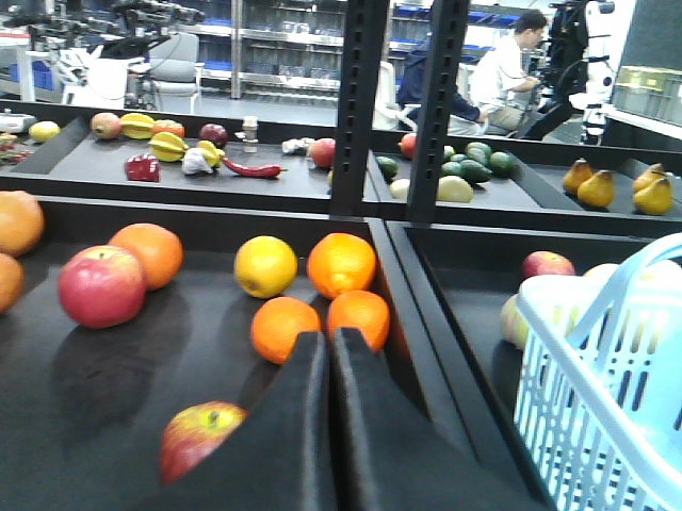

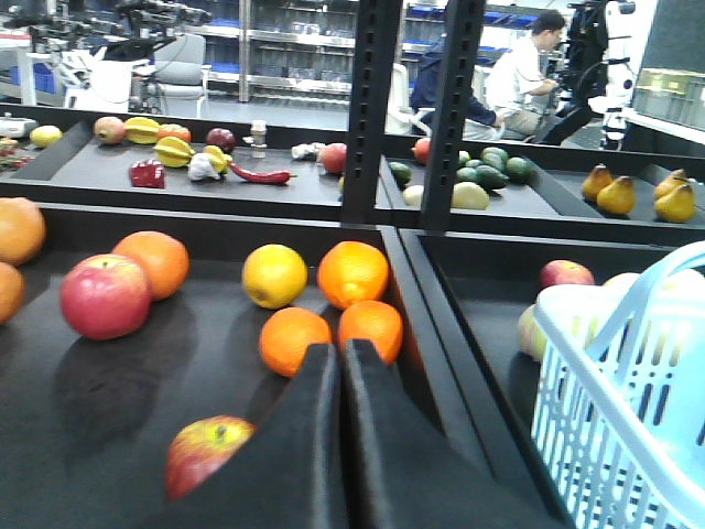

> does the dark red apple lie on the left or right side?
left
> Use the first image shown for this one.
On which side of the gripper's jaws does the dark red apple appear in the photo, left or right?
left
